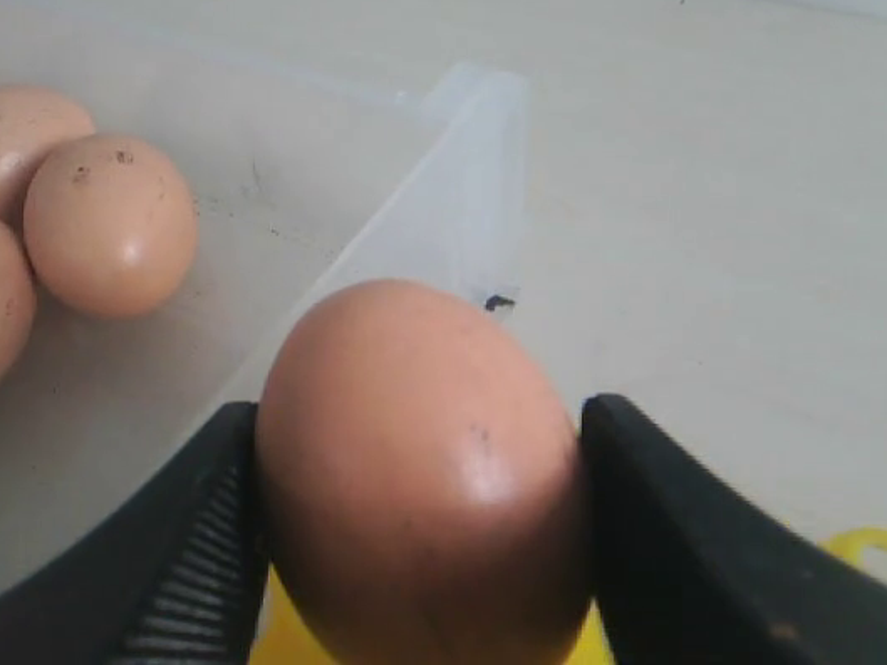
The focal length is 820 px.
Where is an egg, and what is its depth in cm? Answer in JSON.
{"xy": [423, 473], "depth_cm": 9.0}
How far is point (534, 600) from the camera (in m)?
0.09
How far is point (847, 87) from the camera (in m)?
0.30
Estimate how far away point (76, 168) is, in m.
0.21
